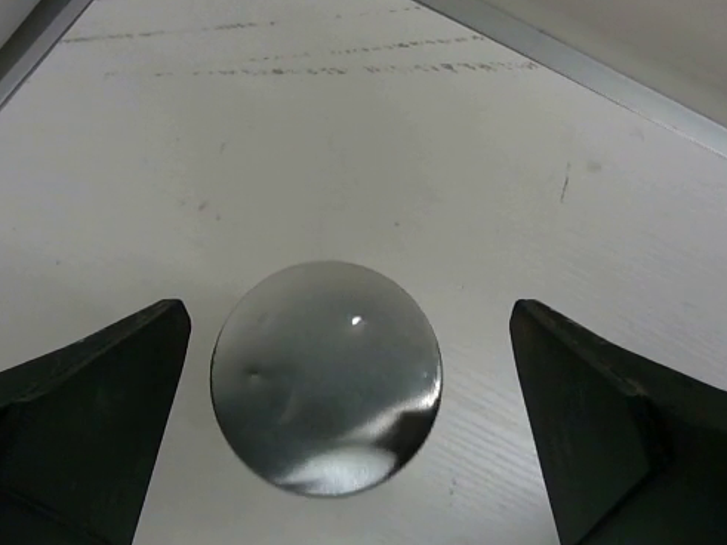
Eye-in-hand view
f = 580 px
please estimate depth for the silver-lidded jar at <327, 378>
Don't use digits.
one hundred forty-one millimetres
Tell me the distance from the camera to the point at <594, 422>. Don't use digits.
ninety-seven millimetres
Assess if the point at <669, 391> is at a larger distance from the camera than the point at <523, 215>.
no
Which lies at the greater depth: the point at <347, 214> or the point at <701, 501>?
the point at <347, 214>
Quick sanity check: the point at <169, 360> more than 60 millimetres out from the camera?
yes
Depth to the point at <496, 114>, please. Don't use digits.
three hundred thirty-two millimetres
